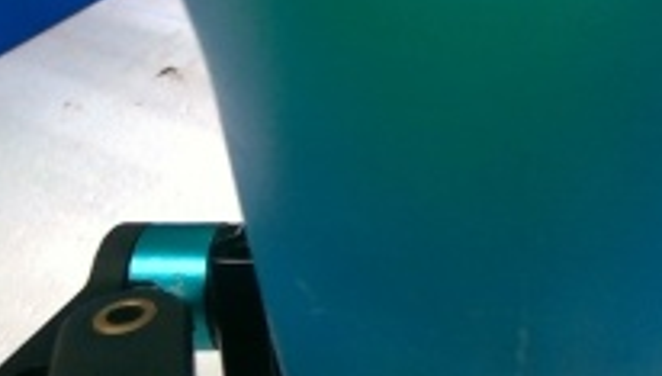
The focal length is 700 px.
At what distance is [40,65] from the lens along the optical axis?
336mm

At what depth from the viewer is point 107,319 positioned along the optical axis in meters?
0.073

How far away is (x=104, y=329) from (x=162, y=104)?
0.236m

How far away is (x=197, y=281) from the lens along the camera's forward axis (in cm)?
8.6

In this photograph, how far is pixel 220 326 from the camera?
8.8 centimetres

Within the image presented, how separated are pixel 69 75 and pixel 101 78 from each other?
0.017m

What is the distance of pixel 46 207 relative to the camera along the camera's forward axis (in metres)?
0.258

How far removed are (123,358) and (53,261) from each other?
18.4 cm

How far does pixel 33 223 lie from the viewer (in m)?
0.253

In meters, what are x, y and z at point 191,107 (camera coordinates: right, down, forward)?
(-0.056, -0.033, 0.293)

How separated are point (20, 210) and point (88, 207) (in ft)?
0.080

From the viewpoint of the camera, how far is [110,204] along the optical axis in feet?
0.835

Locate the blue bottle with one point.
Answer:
(528, 126)

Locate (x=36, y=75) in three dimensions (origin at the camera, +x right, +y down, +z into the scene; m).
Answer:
(-0.130, -0.051, 0.329)

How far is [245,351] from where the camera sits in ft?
0.292
